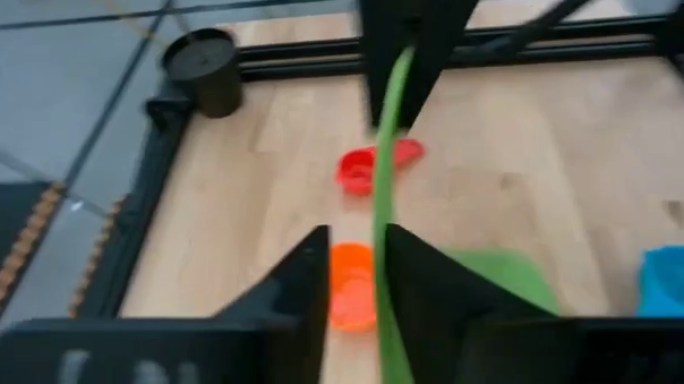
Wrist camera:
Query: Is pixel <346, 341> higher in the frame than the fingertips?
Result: no
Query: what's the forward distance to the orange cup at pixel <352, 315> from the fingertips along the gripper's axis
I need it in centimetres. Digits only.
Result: 21.5
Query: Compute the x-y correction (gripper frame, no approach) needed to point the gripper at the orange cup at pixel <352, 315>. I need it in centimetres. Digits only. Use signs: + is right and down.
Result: [1.8, 20.4]
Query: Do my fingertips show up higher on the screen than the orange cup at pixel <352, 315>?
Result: yes
